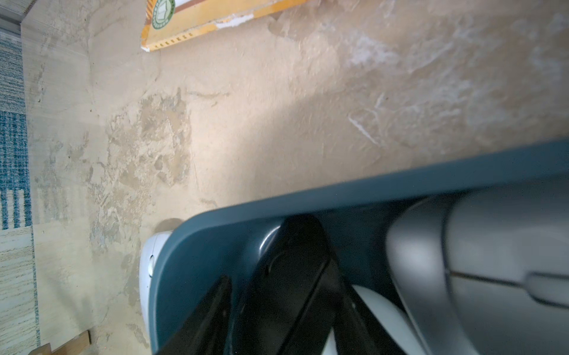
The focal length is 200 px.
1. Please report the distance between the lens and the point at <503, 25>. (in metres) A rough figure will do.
Estimated at 0.08 m.
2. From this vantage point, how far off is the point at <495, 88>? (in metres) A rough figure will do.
0.08 m from the camera.
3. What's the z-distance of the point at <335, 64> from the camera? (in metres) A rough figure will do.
Roughly 0.12 m from the viewpoint.
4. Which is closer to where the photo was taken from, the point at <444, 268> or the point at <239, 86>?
The point at <444, 268> is closer.
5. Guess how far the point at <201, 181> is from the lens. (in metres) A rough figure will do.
Maybe 0.17 m.
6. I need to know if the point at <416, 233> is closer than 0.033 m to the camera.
no
